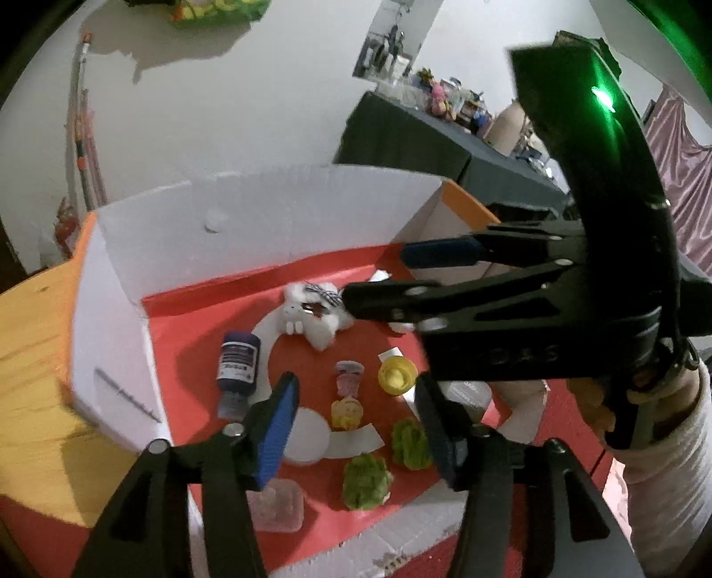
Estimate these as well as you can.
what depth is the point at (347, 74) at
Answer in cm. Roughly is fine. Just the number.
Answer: 101
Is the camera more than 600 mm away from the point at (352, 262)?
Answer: Nope
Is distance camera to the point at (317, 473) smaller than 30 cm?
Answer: Yep
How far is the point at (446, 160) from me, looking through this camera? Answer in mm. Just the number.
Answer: 906
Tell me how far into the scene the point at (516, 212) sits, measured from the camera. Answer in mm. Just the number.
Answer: 1624
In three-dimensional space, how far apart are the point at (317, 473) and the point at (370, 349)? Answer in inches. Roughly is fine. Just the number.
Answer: 5
